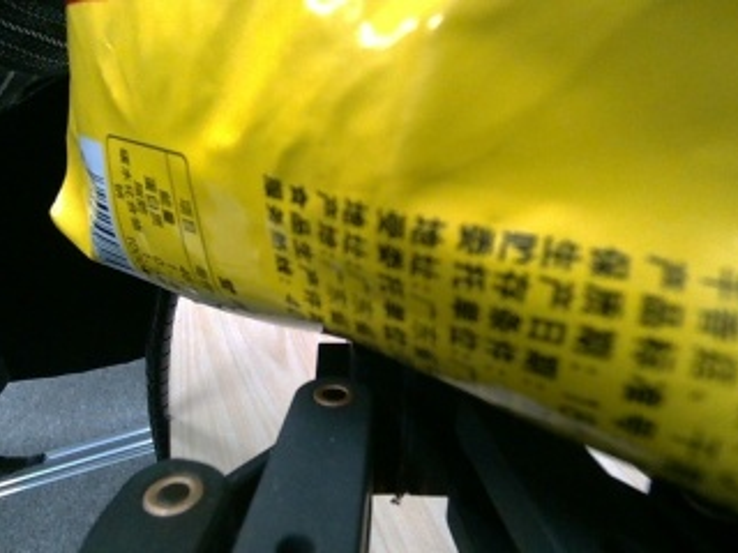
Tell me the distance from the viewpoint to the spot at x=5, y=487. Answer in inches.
40.0 inches.
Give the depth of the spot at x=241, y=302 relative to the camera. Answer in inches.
3.3 inches.
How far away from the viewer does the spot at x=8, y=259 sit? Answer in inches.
33.9 inches.
